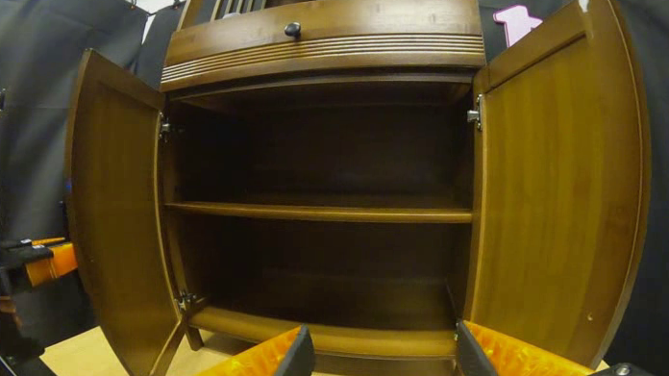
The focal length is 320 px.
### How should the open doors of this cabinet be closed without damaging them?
Push each door gently near its free edge and let it swing slowly on its hinges.

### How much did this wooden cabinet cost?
The photo doesn't show a price, so I can't tell what it cost.

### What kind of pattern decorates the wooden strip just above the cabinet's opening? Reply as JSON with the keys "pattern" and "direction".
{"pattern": "parallel grooves", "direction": "horizontal"}

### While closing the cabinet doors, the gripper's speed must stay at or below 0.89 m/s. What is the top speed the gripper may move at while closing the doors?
The gripper may move at up to 0.89 m/s.

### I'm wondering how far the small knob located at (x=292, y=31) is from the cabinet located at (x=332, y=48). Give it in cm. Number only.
7.2

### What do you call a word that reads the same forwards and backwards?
A word that reads the same in both directions is called a palindrome.

